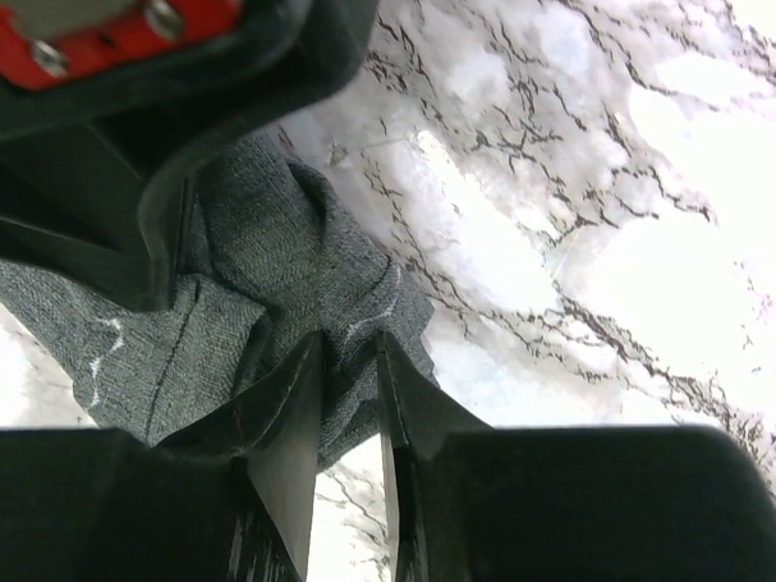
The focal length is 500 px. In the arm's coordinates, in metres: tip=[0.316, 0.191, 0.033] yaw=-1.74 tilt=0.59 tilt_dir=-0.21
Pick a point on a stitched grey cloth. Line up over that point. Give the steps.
Stitched grey cloth: pixel (283, 267)
Going straight down, the gripper lands at: (349, 343)
Offset right in the picture ≈ -0.020 m
Offset up in the picture ≈ 0.021 m
Picture right, in the arm's axes = (cos(yaw), sin(yaw)) = (cos(-1.74), sin(-1.74)) = (-0.168, -0.986)
Picture up, in the arm's axes = (-sin(yaw), cos(yaw)) = (0.986, -0.168)
Move = offset right × picture right + offset up × picture up = -0.020 × (-0.168, -0.986) + 0.021 × (0.986, -0.168) = (0.024, 0.016) m
New position = tip + move = (0.316, 0.191) + (0.024, 0.016) = (0.340, 0.207) m
Length of the move = √(0.024² + 0.016²) = 0.029 m
Lined up already (within 0.02 m)? 0.029 ≥ 0.02, so no
